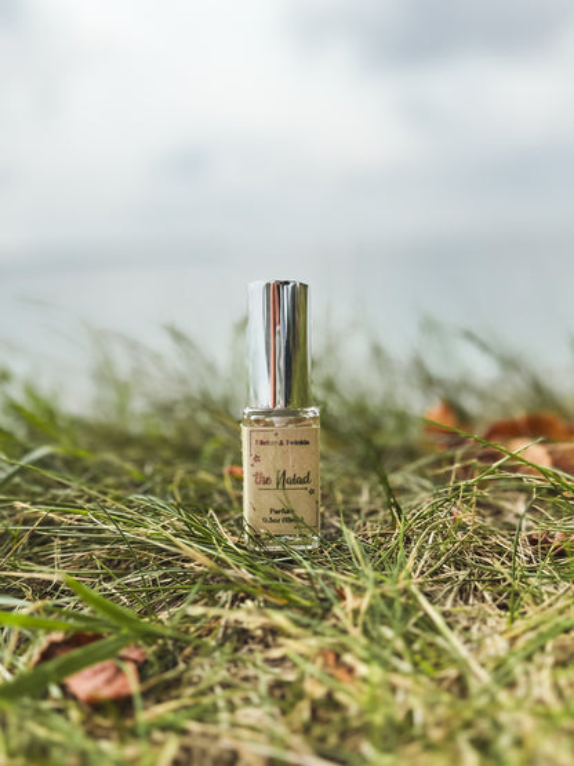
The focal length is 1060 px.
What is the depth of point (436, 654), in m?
0.266
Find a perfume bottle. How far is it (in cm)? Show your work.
Pixel: (280, 423)
Opposite edges: (278, 282), (280, 550)
Span in the image = sqrt((280 - 278)^2 + (550 - 282)^2) = 268 px
Actual span: about 8.3 cm
Distance = focal length * actual span / span in the image = 1060 * 8.3 / 268 = 32.8 cm
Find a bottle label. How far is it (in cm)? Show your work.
Pixel: (280, 479)
Opposite edges: (278, 428), (284, 533)
Span in the image = sqrt((284 - 278)^2 + (533 - 428)^2) = 105 px
Actual span: about 3.3 cm
Distance = focal length * actual span / span in the image = 1060 * 3.3 / 105 = 33.3 cm
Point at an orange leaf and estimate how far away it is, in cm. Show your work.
Pixel: (97, 674)
Opposite edges: (42, 649), (133, 683)
Span in the image = sqrt((133 - 42)^2 + (683 - 649)^2) = 97 px
Actual span: about 2.4 cm
Distance = focal length * actual span / span in the image = 1060 * 2.4 / 97 = 26.2 cm
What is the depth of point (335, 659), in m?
0.264
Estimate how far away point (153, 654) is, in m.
0.274
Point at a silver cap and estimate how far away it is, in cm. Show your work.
Pixel: (279, 345)
Opposite edges: (278, 280), (280, 407)
Span in the image = sqrt((280 - 278)^2 + (407 - 280)^2) = 127 px
Actual span: about 4.0 cm
Distance = focal length * actual span / span in the image = 1060 * 4.0 / 127 = 33.4 cm
